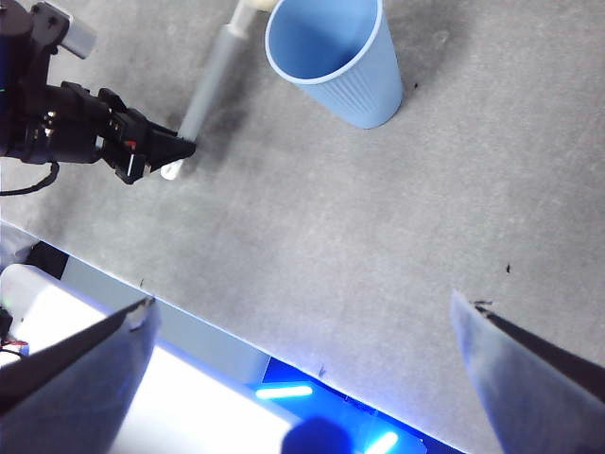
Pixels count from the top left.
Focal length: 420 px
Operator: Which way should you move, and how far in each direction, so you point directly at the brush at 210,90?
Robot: Adjust 10.4 cm to the left and 4.3 cm up.
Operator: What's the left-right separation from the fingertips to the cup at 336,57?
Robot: Something like 2.3 cm to the right.
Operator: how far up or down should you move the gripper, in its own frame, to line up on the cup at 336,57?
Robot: For the arm to point straight at the cup at 336,57, its up/down shift in the gripper's frame is 7.5 cm up.
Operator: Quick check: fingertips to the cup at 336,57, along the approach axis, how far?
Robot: 27.0 cm more.
